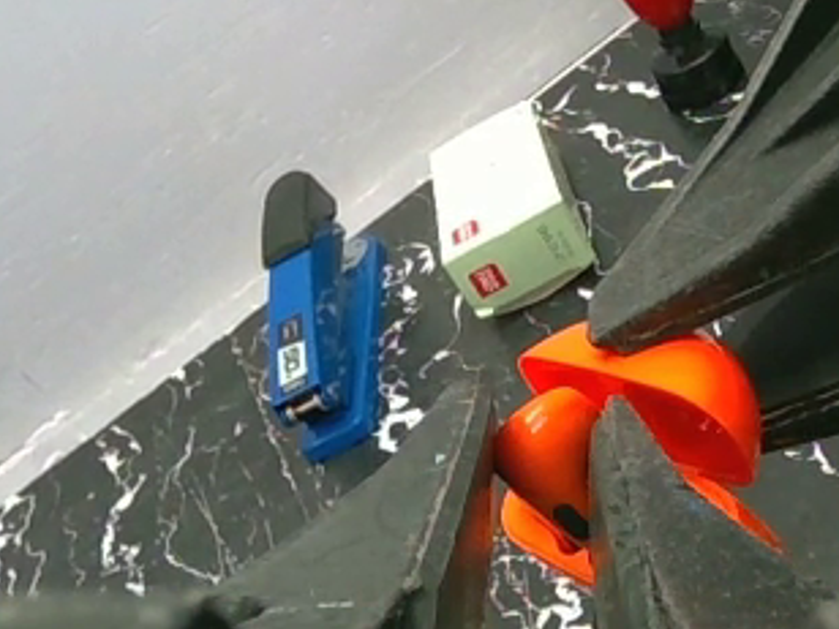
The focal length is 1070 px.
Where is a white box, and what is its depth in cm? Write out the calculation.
Pixel: (516, 246)
Opposite edges: (440, 241), (564, 185)
Apparent size = √((564 - 440)² + (241 - 185)²) = 136 px
True size ≈ 5.7 cm
Depth = focal length × true size / apparent size = 1070 × 5.7 / 136 = 44.8 cm
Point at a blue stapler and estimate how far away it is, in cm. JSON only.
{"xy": [322, 279], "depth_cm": 47.6}
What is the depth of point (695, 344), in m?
0.154
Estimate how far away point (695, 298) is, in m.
0.150
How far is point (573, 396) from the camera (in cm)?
15.2
